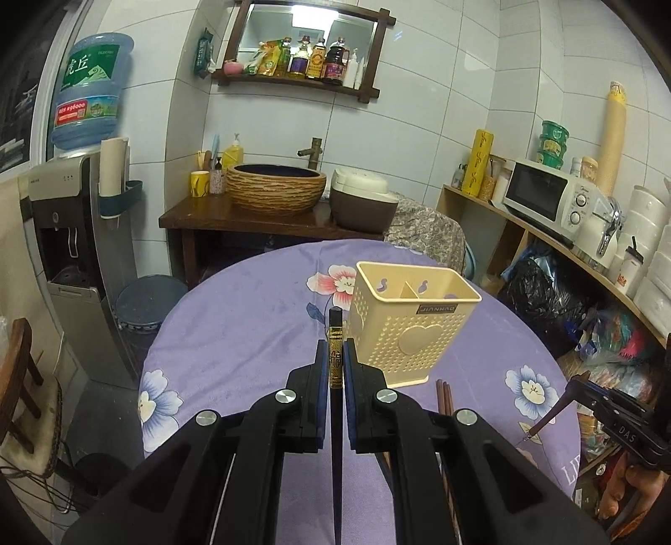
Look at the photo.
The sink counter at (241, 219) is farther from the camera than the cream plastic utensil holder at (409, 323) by 52 centimetres.
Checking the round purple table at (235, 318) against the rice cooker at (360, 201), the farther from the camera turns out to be the rice cooker.
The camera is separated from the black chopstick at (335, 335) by 12 centimetres.
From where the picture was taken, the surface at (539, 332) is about 66 centimetres away.
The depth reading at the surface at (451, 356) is 39 centimetres.
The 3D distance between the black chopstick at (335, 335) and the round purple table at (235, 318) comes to 30 centimetres.
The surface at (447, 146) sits 117 centimetres from the camera.
